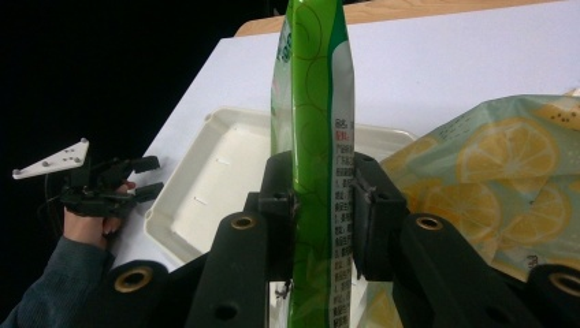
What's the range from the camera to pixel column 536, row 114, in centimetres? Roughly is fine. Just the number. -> 14
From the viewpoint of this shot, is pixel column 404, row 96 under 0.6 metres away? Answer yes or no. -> Yes.
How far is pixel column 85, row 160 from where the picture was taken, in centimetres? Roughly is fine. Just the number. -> 41
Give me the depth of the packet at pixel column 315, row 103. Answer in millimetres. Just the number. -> 83
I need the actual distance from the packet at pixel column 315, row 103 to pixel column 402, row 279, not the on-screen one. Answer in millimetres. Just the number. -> 51
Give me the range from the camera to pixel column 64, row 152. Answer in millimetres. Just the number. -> 398
